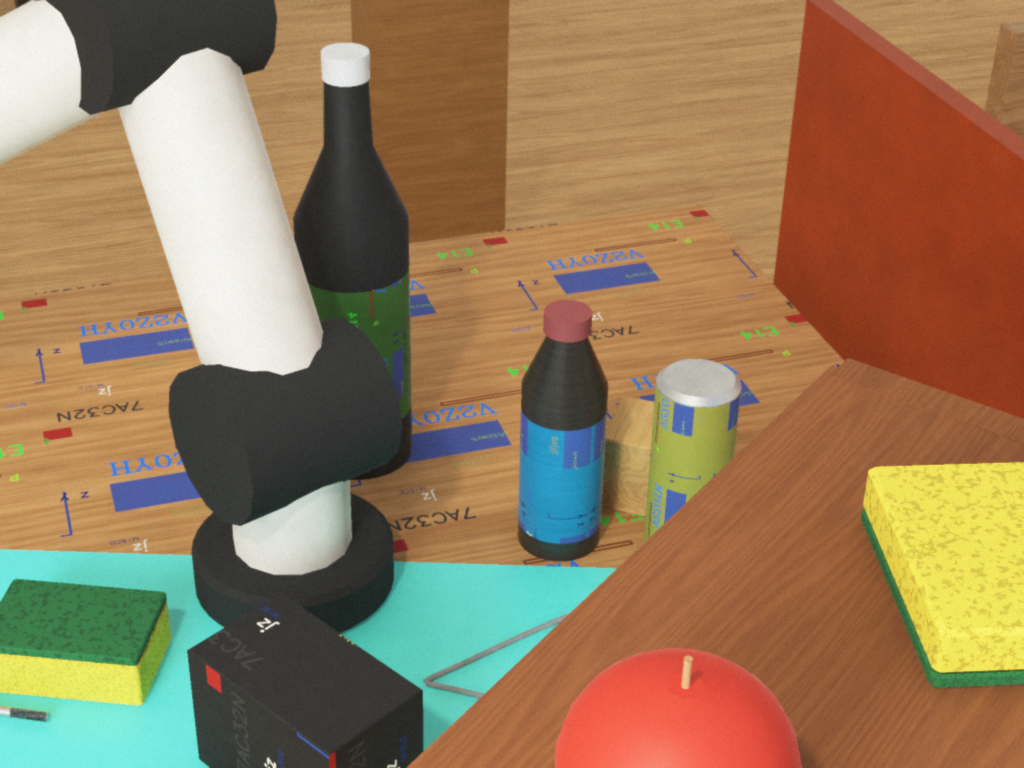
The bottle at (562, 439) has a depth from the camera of 1.062 m.
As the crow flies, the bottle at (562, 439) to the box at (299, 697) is 0.263 m.
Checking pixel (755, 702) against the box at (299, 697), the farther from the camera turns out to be the box at (299, 697).
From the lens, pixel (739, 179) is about 3.259 m away.
